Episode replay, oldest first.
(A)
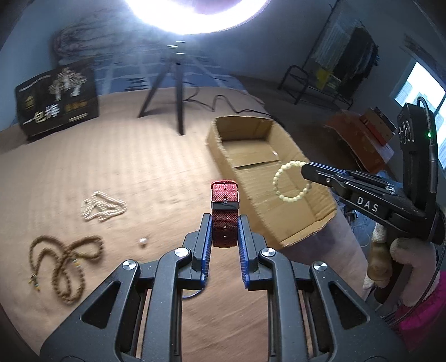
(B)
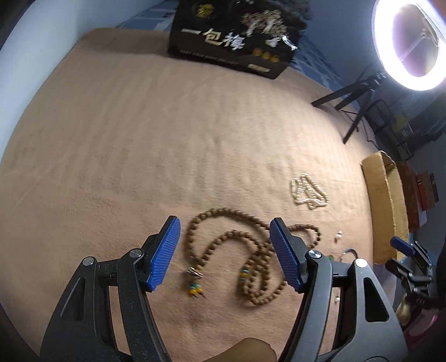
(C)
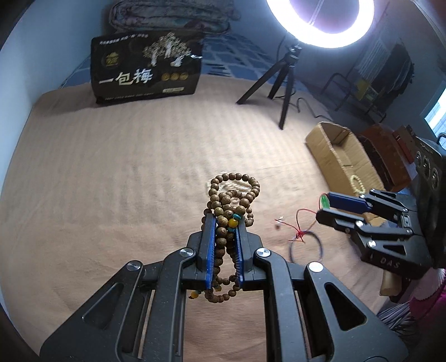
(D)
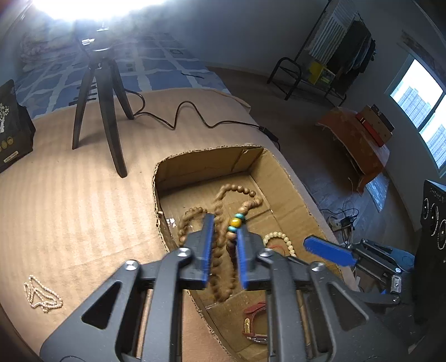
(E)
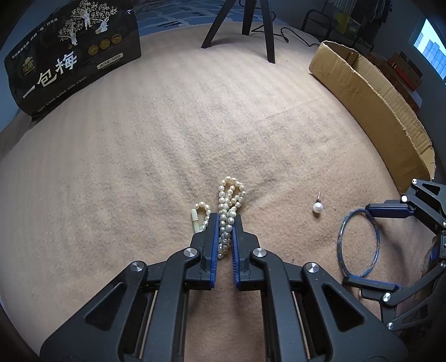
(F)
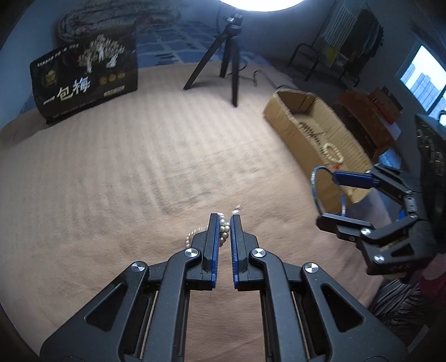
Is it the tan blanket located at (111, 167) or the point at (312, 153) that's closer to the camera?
tan blanket located at (111, 167)
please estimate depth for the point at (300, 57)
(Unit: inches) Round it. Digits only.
65
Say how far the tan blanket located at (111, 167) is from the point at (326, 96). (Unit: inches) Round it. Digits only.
78
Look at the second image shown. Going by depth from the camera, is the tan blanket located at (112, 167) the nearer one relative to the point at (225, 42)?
Yes
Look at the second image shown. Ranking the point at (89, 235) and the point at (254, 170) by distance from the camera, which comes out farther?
point at (254, 170)
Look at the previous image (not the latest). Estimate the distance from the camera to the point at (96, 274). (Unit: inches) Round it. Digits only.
4
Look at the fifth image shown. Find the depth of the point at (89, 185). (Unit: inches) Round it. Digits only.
5
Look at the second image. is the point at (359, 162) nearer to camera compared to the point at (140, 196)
No
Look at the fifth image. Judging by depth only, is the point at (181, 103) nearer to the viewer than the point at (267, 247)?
No
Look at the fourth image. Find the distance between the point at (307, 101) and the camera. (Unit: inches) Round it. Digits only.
70
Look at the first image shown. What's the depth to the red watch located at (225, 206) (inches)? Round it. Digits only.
4
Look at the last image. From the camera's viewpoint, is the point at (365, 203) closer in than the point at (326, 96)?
Yes
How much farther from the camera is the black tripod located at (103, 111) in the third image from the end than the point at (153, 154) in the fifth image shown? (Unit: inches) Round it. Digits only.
1
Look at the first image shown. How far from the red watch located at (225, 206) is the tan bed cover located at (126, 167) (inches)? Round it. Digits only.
9
